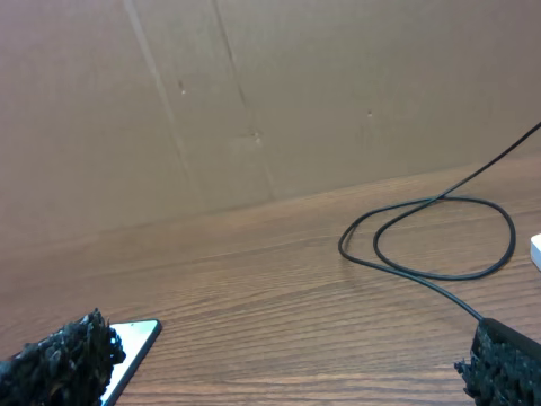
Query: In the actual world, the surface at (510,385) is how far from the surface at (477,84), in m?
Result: 0.551 m
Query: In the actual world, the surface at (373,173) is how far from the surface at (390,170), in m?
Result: 0.028 m
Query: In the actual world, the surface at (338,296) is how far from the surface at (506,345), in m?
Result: 0.313 m
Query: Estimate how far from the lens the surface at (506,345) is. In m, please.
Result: 0.076 m
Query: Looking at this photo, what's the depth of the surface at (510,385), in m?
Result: 0.076 m
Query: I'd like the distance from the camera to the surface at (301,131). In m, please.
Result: 0.603 m
